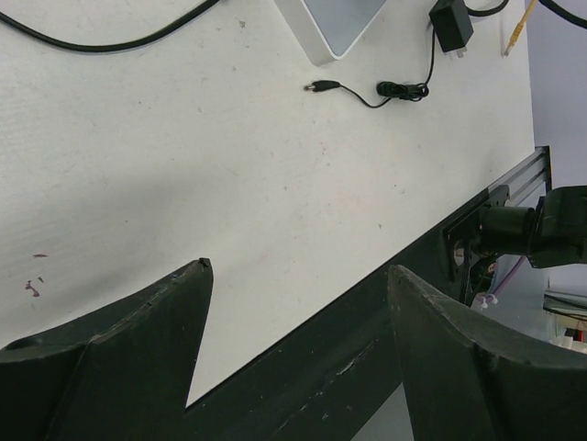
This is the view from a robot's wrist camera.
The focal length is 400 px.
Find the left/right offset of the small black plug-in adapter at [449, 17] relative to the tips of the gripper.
Right by 5.8 in.
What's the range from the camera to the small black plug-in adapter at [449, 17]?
Roughly 16.4 in.
